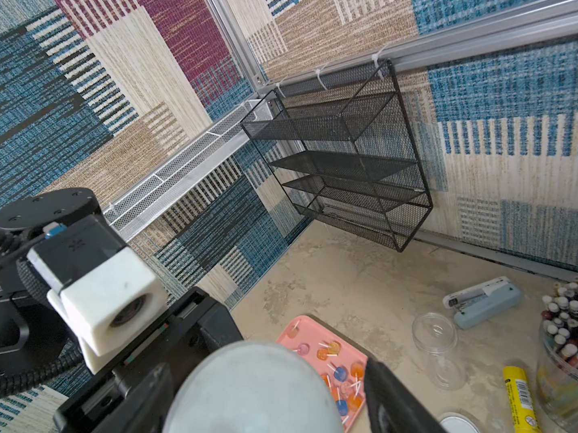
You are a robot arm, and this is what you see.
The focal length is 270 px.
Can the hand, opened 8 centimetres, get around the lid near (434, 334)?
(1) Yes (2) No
(1)
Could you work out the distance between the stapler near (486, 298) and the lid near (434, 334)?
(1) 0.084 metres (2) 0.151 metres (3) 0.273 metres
(2)
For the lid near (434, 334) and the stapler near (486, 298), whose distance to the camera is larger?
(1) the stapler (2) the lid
(1)
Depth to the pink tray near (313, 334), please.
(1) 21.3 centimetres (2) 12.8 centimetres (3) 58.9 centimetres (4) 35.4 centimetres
(3)
